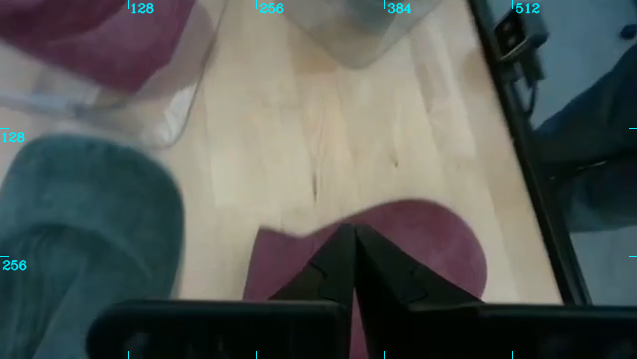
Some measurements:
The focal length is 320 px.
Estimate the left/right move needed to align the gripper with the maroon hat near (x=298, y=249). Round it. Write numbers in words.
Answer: Three centimetres to the left
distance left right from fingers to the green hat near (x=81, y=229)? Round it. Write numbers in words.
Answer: Nineteen centimetres to the left
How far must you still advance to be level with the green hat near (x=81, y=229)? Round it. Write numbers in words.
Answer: Eleven centimetres
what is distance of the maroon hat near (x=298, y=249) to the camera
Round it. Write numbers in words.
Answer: Twenty-nine centimetres
